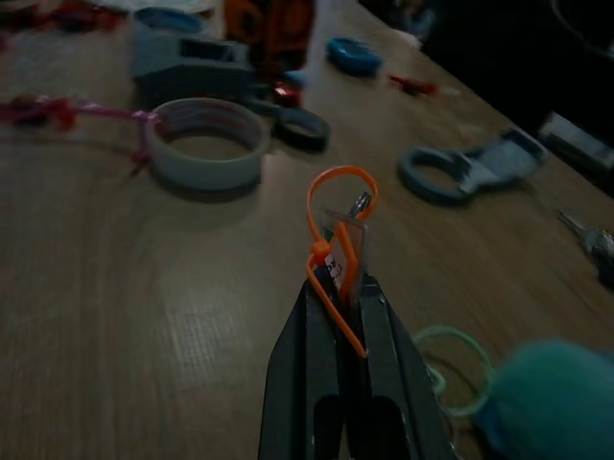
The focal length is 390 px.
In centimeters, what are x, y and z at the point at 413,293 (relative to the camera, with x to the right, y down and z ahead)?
(6.5, 3.9, 23.7)

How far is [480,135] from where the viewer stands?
1.380 ft

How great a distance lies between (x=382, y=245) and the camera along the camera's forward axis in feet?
0.86

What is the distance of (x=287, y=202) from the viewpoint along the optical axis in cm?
27.1

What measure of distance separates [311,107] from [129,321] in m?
0.27

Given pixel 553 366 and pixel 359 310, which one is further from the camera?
pixel 553 366

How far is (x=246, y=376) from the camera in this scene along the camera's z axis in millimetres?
177

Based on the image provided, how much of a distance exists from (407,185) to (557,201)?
0.509 feet

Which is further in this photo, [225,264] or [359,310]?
[225,264]

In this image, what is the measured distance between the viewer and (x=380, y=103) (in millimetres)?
423

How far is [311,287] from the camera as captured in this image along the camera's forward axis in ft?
0.29

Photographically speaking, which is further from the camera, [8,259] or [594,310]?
[594,310]

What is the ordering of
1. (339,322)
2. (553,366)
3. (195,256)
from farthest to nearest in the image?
1. (195,256)
2. (553,366)
3. (339,322)

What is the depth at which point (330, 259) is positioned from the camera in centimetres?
9.1

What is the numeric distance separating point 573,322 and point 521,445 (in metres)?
0.13

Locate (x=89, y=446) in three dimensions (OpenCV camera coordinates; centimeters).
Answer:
(-8.4, 8.2, 14.5)

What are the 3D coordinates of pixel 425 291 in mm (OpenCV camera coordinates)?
(73, 38, 240)

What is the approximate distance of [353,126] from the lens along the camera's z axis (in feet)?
1.21

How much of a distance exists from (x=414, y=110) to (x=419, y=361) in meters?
0.41

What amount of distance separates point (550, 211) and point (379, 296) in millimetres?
326

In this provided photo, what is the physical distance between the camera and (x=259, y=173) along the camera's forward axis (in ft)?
0.93

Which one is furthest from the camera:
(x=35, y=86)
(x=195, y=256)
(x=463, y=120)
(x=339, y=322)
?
(x=463, y=120)

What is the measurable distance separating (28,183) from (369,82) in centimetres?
36.7
